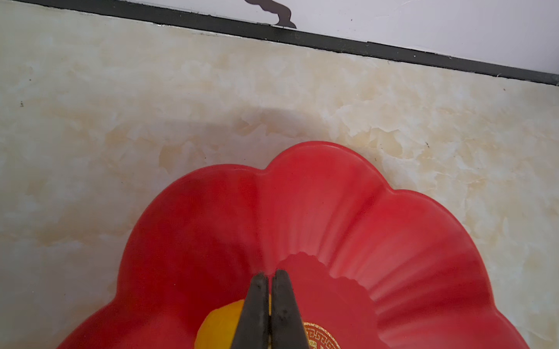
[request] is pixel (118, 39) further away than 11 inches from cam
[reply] No.
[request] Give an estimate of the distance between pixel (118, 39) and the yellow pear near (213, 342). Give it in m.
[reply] 0.210
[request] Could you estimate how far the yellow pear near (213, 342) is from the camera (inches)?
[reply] 4.6
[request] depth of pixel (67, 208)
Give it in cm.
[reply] 15.1
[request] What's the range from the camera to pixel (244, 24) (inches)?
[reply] 10.3
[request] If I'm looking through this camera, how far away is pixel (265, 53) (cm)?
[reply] 23.9
